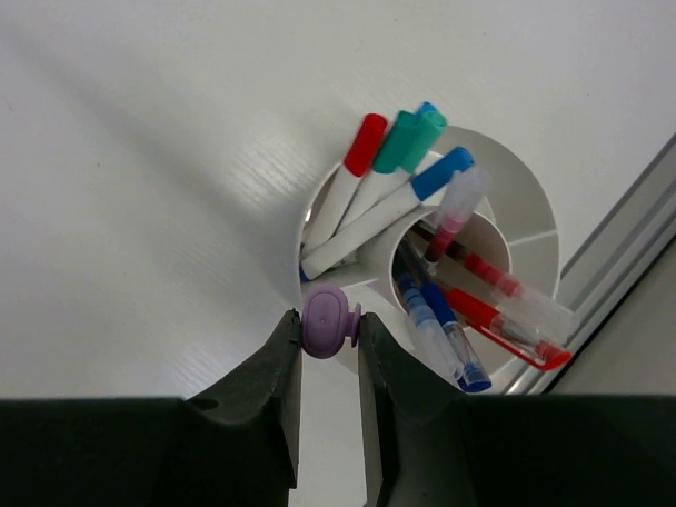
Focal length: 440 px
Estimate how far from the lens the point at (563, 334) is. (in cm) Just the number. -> 18.6
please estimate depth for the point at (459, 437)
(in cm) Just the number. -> 4.2
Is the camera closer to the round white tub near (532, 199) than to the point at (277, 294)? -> Yes
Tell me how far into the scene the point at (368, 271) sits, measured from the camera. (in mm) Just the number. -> 232
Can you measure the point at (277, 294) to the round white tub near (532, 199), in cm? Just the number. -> 18.0
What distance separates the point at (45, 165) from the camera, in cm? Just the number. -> 28.9
